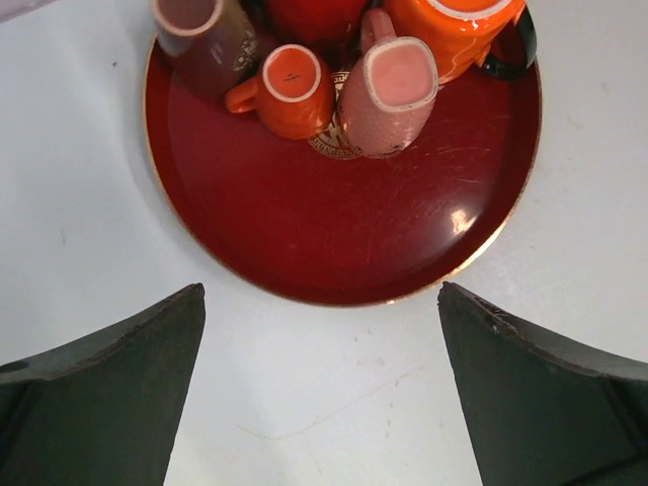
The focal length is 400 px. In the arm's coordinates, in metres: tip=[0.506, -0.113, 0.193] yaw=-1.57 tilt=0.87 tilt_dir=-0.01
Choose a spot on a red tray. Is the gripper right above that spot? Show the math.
Red tray: at (314, 227)
Spot straight below the gripper: (319, 263)
Error right in the picture ~ -0.004 m
Error up in the picture ~ 0.029 m
Picture right, in the arm's axes = (cos(yaw), sin(yaw)) = (cos(-1.57), sin(-1.57)) = (0.001, -1.000)
Picture up, in the arm's axes = (-sin(yaw), cos(yaw)) = (1.000, 0.001)
Move = error right * picture right + error up * picture up = -0.004 * (0.001, -1.000) + 0.029 * (1.000, 0.001) = (0.029, 0.004) m
Target = tip + move = (0.506, -0.113) + (0.029, 0.004) = (0.535, -0.109) m
Distance to move = sqrt(0.029**2 + 0.004**2) = 0.029 m
Lined up (within 0.02 m)? 0.029 >= 0.02, so no
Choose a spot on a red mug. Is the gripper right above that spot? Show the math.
Red mug: at (325, 25)
Spot straight below the gripper: (319, 263)
Error right in the picture ~ 0.005 m
Error up in the picture ~ 0.167 m
Picture right, in the arm's axes = (cos(yaw), sin(yaw)) = (cos(-1.57), sin(-1.57)) = (0.001, -1.000)
Picture up, in the arm's axes = (-sin(yaw), cos(yaw)) = (1.000, 0.001)
Move = error right * picture right + error up * picture up = 0.005 * (0.001, -1.000) + 0.167 * (1.000, 0.001) = (0.167, -0.005) m
Target = tip + move = (0.506, -0.113) + (0.167, -0.005) = (0.673, -0.118) m
Distance to move = sqrt(0.167**2 + (-0.005)**2) = 0.167 m
Lined up (within 0.02 m)? 0.167 >= 0.02, so no
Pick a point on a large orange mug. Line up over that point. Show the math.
Large orange mug: at (460, 29)
Spot straight below the gripper: (319, 263)
Error right in the picture ~ 0.086 m
Error up in the picture ~ 0.144 m
Picture right, in the arm's axes = (cos(yaw), sin(yaw)) = (cos(-1.57), sin(-1.57)) = (0.001, -1.000)
Picture up, in the arm's axes = (-sin(yaw), cos(yaw)) = (1.000, 0.001)
Move = error right * picture right + error up * picture up = 0.086 * (0.001, -1.000) + 0.144 * (1.000, 0.001) = (0.144, -0.086) m
Target = tip + move = (0.506, -0.113) + (0.144, -0.086) = (0.650, -0.199) m
Distance to move = sqrt(0.144**2 + (-0.086)**2) = 0.168 m
Lined up before the move (within 0.02 m)? 0.168 >= 0.02, so no
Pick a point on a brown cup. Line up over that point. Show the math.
Brown cup: at (206, 35)
Spot straight below the gripper: (319, 263)
Error right in the picture ~ -0.066 m
Error up in the picture ~ 0.139 m
Picture right, in the arm's axes = (cos(yaw), sin(yaw)) = (cos(-1.57), sin(-1.57)) = (0.001, -1.000)
Picture up, in the arm's axes = (-sin(yaw), cos(yaw)) = (1.000, 0.001)
Move = error right * picture right + error up * picture up = -0.066 * (0.001, -1.000) + 0.139 * (1.000, 0.001) = (0.139, 0.066) m
Target = tip + move = (0.506, -0.113) + (0.139, 0.066) = (0.645, -0.047) m
Distance to move = sqrt(0.139**2 + 0.066**2) = 0.154 m
Lined up before the move (within 0.02 m)? 0.154 >= 0.02, so no
